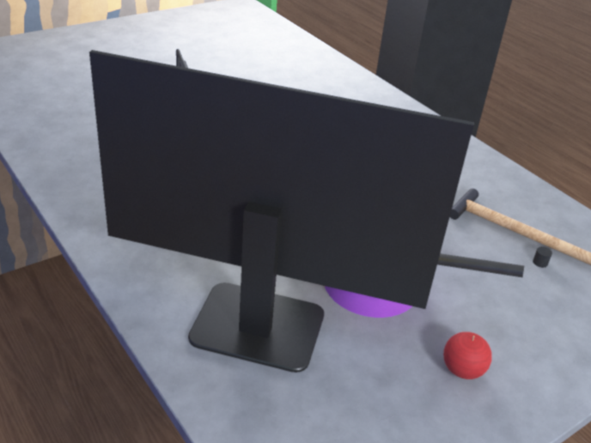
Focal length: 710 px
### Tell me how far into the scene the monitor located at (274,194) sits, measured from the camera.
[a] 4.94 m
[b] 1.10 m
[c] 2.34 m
b

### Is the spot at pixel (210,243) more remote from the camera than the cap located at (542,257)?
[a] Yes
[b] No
b

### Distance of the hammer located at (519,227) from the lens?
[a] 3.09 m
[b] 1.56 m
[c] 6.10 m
b

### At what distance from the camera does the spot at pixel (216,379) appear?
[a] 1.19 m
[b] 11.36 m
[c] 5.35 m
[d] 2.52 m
a

